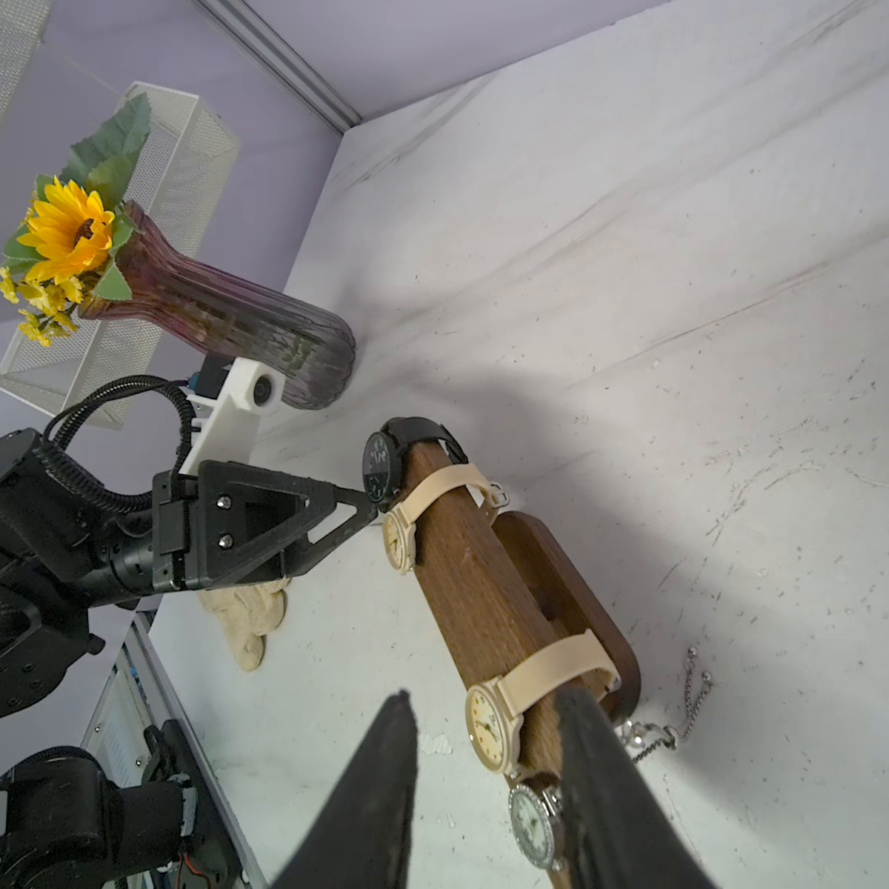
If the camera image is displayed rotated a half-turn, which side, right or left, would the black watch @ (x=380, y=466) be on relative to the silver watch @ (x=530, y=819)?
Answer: right
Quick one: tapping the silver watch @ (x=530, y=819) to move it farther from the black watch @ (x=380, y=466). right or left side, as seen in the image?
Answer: left
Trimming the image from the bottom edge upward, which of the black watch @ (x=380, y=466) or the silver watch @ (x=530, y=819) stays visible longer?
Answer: the black watch
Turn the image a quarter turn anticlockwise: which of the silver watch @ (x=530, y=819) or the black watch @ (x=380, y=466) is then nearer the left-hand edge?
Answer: the black watch
